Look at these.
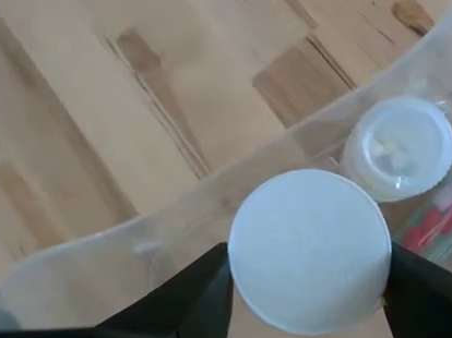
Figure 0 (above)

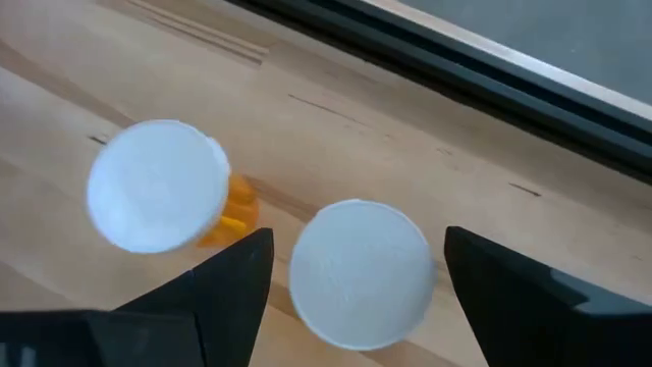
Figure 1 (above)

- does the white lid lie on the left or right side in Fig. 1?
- left
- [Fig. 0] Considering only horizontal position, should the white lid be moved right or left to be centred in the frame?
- left
